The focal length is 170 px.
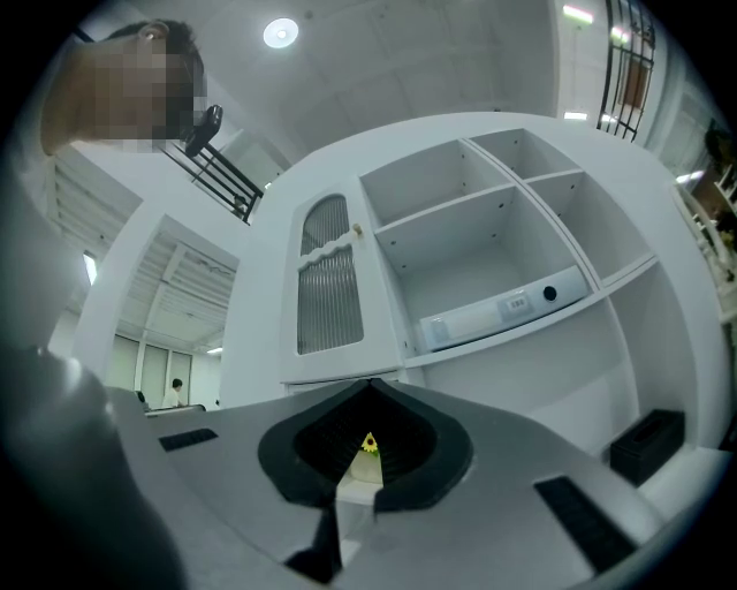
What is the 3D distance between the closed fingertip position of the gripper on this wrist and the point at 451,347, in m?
0.225

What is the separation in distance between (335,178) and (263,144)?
254.4 centimetres

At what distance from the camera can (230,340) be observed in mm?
986

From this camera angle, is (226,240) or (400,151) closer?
(400,151)

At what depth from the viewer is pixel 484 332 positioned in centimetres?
25.2

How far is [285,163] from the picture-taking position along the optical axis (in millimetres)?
2575

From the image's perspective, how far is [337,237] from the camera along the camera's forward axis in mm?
464

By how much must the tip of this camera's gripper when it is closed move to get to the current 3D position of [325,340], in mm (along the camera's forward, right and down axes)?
(255, -88, 48)

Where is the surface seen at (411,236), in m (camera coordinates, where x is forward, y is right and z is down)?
(0.449, 0.113, -0.154)

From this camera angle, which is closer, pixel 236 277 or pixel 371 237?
pixel 371 237

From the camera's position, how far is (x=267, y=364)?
746 millimetres

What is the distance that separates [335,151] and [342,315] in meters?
1.842

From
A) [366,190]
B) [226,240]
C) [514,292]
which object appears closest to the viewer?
[514,292]

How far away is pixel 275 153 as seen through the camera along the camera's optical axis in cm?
238.1

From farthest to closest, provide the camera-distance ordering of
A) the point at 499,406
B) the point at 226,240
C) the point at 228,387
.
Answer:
the point at 226,240
the point at 228,387
the point at 499,406

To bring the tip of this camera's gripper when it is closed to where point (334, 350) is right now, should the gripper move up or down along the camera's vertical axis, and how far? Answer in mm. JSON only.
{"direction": "down", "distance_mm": 61}

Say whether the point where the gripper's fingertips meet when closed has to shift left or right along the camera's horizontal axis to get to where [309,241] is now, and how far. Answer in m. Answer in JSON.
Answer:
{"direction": "left", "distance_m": 0.183}

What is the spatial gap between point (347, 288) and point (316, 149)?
15.597 feet

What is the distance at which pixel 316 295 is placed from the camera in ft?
1.384

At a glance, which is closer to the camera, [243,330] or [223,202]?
[243,330]

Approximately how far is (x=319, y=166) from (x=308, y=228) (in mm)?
1356

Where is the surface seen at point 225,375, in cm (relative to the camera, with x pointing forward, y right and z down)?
(90.4, -96.6, 54.4)

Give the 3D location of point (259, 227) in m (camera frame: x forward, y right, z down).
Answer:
(1.438, -1.045, -0.631)

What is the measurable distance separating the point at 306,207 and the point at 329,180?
2.640ft

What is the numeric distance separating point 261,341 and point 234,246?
1.070m

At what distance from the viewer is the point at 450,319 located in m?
0.281

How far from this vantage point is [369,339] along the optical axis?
31.4 cm
